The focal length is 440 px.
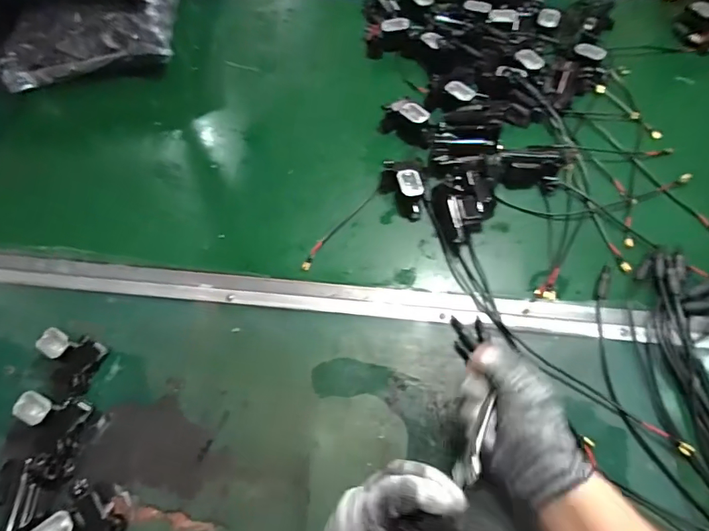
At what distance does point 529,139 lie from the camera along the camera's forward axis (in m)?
0.644

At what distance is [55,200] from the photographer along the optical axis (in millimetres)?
788

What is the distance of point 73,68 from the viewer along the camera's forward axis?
72.8cm

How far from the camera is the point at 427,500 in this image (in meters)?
0.268

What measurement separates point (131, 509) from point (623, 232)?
64.8 centimetres

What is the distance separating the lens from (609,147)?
627 millimetres

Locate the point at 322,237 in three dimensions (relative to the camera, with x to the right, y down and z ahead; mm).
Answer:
(-43, -37, 585)

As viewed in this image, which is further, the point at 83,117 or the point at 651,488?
the point at 83,117

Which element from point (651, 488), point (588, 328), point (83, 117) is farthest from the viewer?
point (83, 117)

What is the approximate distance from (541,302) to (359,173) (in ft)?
0.964

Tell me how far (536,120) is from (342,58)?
0.332m

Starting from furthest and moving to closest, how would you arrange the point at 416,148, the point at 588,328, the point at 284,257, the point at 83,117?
the point at 83,117, the point at 416,148, the point at 284,257, the point at 588,328

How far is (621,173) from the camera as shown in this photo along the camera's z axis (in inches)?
23.63

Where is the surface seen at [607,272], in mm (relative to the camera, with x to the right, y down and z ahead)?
(304, 8, 528)

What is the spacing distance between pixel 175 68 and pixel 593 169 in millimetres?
719

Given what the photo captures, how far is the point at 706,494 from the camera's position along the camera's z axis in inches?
16.40

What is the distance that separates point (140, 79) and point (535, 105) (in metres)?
0.676

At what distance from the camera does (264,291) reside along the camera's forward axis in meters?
0.546

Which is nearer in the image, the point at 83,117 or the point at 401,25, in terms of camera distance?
the point at 401,25

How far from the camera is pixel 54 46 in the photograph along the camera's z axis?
71.3cm

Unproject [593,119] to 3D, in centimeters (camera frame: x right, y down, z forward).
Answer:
(35.5, -21.7, 65.6)

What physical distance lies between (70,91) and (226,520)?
0.765 meters
